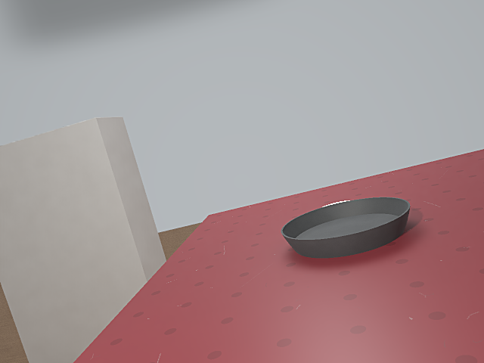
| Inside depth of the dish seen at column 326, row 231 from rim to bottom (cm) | 1.9 centimetres |
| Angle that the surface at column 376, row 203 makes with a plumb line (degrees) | 21 degrees |
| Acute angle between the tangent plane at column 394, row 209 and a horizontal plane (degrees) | 66 degrees |
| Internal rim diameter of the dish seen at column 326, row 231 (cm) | 14.3 centimetres |
